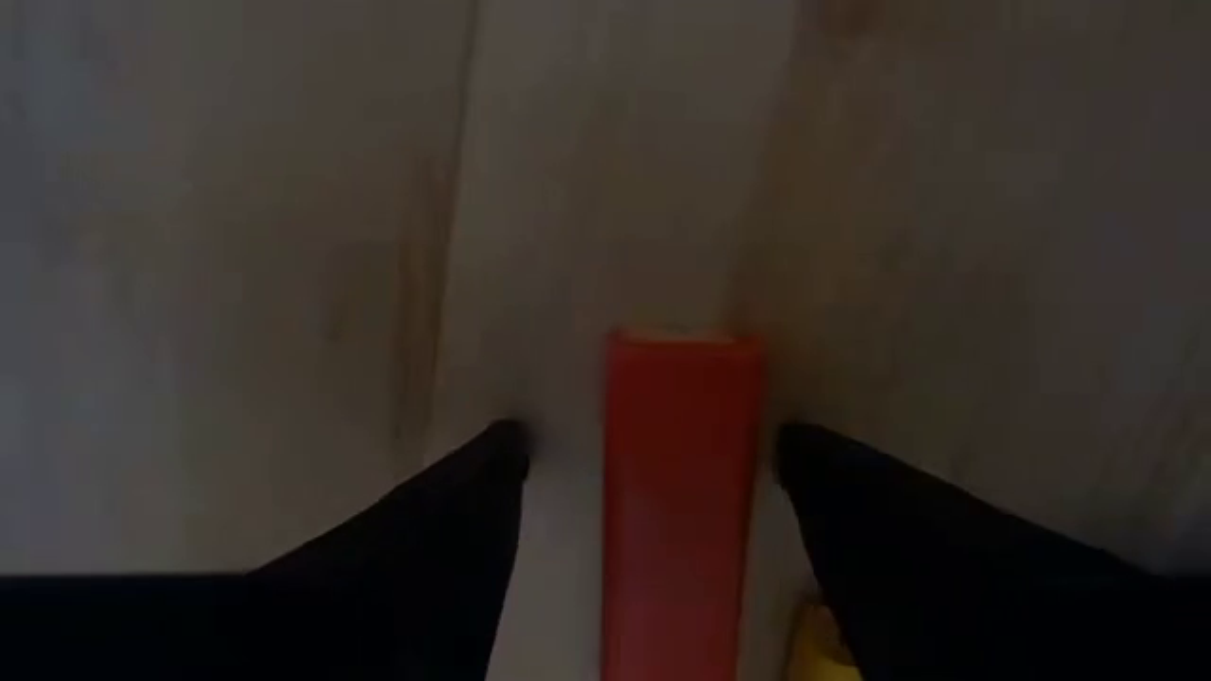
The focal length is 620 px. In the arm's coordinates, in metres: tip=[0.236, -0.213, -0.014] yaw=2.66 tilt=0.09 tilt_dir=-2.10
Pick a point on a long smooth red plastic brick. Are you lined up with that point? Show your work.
Long smooth red plastic brick: pixel (684, 496)
Where the gripper would land: (666, 453)
Error right in the picture ≈ 0.001 m
Error up in the picture ≈ 0.003 m
Picture right, in the arm's axes = (cos(yaw), sin(yaw)) = (cos(2.66), sin(2.66)) = (-0.886, 0.463)
Picture up, in the arm's axes = (-sin(yaw), cos(yaw)) = (-0.463, -0.886)
Move = error right × picture right + error up × picture up = 0.001 × (-0.886, 0.463) + 0.003 × (-0.463, -0.886) = (-0.002, -0.002) m
Target = tip + move = (0.236, -0.213) + (-0.002, -0.002) = (0.234, -0.215) m
Length of the move = √((-0.002)² + (-0.002)²) = 0.003 m
Lined up (within 0.02 m)? 0.003 < 0.02, so yes
